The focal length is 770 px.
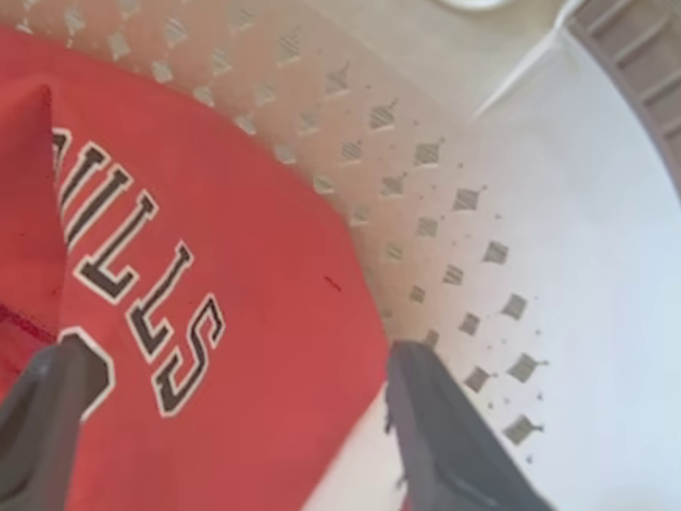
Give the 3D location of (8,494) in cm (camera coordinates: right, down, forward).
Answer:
(-3.5, 2.5, 7.6)

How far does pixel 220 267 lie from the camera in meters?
0.160

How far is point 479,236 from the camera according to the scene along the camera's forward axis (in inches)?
6.58

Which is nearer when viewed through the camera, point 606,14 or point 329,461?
point 606,14

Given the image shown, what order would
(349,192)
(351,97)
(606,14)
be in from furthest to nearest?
(349,192)
(351,97)
(606,14)

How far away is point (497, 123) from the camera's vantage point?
0.149 meters

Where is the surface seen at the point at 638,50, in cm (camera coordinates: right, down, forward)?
(4.8, -3.3, 13.0)

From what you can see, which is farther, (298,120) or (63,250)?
(298,120)

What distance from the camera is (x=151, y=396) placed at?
0.475 ft

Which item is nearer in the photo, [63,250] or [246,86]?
[63,250]

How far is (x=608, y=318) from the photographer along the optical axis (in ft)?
0.486

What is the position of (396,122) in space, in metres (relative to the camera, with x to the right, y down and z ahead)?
(0.011, -0.027, 0.160)

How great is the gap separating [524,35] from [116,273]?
85mm

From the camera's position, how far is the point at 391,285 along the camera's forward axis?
0.194 meters

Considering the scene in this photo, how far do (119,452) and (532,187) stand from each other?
0.093 metres

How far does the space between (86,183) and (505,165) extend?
8.2cm

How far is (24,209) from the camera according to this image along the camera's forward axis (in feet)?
0.479

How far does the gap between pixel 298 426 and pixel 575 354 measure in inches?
2.37

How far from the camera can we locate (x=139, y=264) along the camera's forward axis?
0.482ft

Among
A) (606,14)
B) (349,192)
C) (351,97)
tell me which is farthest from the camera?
(349,192)

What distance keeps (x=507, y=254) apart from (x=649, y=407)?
1.61 inches

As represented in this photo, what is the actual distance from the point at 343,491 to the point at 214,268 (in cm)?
6.0

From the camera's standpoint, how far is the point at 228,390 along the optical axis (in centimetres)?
15.8
